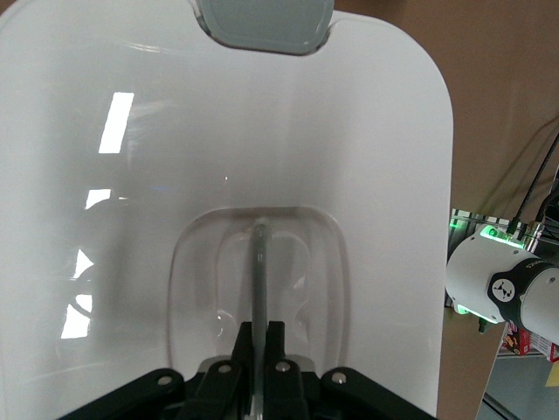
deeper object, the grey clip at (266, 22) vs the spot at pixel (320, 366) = The spot at pixel (320, 366)
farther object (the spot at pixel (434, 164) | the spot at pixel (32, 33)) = The spot at pixel (434, 164)
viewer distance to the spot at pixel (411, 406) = 9.6 cm
